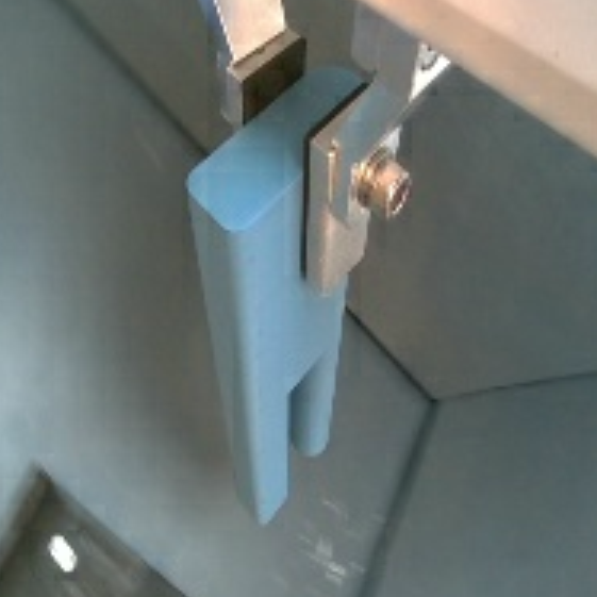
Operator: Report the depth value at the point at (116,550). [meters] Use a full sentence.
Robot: The range from the camera to the point at (116,550) is 0.301 m.
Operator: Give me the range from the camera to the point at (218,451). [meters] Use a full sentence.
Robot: From the lens, the point at (218,451) is about 0.348 m away.
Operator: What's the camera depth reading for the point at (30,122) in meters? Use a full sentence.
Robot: The point at (30,122) sits 0.344 m from the camera.
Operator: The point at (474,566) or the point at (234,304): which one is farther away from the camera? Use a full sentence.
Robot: Of the point at (474,566) and the point at (234,304), the one sitting further away is the point at (474,566).
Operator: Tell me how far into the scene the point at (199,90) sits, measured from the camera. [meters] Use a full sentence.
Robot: The scene depth at the point at (199,90) is 0.376 m.
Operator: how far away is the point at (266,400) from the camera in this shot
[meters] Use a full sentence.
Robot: The camera sees the point at (266,400) at a depth of 0.178 m.
